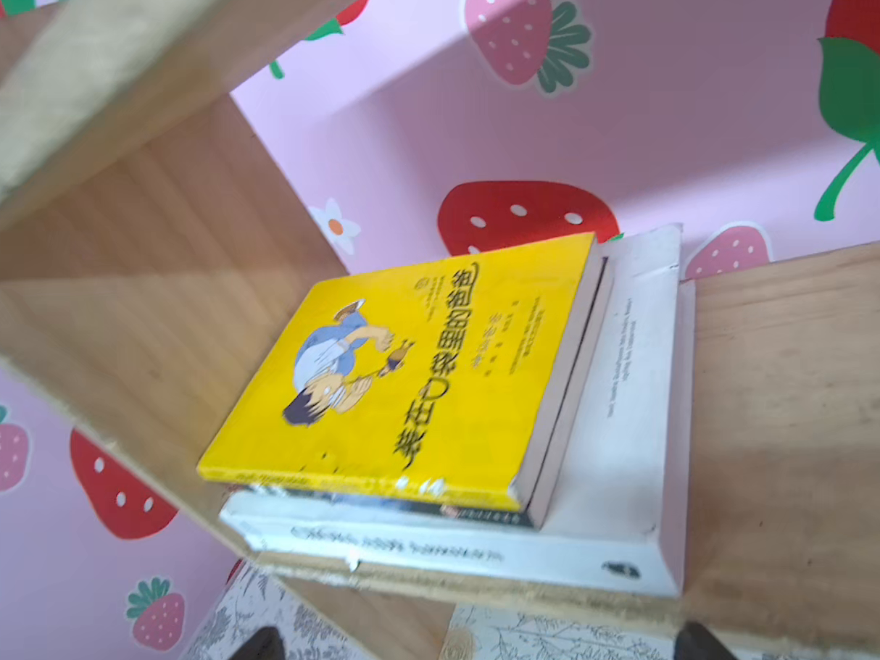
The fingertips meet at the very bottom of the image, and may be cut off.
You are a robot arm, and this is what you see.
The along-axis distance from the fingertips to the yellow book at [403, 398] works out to 142 millimetres.
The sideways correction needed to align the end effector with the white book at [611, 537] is 46 millimetres to the right.
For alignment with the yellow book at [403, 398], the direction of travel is left.
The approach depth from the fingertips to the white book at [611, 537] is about 63 millimetres.
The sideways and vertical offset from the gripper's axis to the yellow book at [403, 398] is 34 millimetres to the left and 25 millimetres down.
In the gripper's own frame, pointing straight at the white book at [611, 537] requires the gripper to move down.
